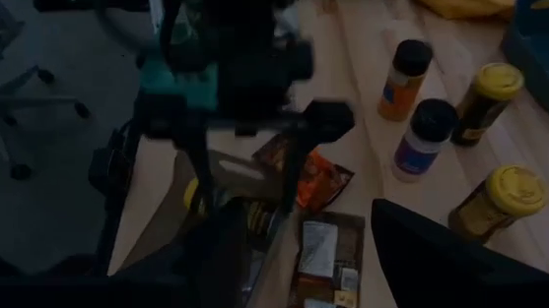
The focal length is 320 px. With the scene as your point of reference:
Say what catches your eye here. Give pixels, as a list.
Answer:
- orange packet (306, 185)

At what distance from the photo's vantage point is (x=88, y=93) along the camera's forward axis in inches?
68.80

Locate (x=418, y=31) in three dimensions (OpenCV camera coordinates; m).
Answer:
(0.263, -0.224, 0.577)

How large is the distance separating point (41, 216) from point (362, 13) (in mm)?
1467

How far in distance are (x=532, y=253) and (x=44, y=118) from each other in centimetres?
199.4

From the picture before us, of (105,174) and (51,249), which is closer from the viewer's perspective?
(105,174)

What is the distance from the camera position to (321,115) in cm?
28.1

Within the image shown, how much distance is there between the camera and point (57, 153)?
5.065ft

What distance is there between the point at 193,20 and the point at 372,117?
0.309 meters

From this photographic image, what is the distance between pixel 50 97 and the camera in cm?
162.1

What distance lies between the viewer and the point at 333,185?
39.4cm

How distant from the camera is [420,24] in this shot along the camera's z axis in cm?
59.0

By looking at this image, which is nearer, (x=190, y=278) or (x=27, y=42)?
(x=190, y=278)

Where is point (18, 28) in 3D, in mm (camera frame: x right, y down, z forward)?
(-1039, -512, 1330)

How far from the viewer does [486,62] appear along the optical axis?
52.6 cm

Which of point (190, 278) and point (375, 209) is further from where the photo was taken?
point (375, 209)

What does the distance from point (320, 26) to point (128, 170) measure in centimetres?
42.1

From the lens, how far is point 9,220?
1.364 meters
